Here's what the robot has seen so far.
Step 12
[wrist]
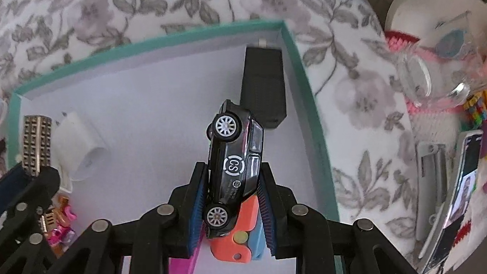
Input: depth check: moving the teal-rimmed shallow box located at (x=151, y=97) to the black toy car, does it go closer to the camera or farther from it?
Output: Closer.
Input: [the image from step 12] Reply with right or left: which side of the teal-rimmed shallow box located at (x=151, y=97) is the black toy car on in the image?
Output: Right.
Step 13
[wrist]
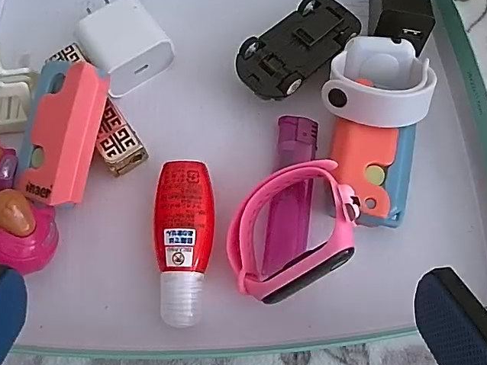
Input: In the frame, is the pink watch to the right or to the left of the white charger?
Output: Right.
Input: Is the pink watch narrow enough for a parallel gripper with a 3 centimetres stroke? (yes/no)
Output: No.
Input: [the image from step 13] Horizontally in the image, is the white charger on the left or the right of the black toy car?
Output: Left.
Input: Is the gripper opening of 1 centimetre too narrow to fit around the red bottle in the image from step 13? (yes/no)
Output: Yes.
